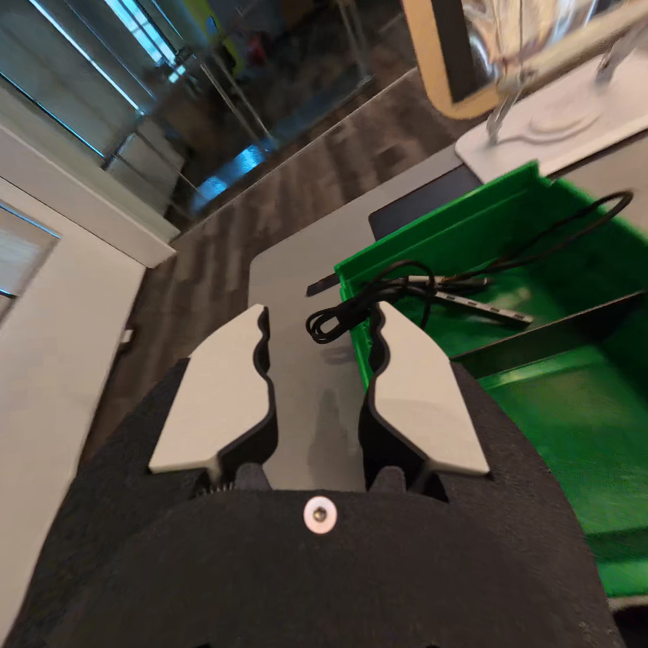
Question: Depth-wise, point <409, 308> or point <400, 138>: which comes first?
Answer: Point <409, 308>.

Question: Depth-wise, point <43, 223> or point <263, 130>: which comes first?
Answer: Point <43, 223>.

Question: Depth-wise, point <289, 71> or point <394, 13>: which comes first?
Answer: Point <394, 13>.

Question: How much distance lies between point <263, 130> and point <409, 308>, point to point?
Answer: Approx. 3.70 m.

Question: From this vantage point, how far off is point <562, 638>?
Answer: Approx. 0.04 m.

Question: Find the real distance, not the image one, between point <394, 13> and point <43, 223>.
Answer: Approx. 3.96 m.

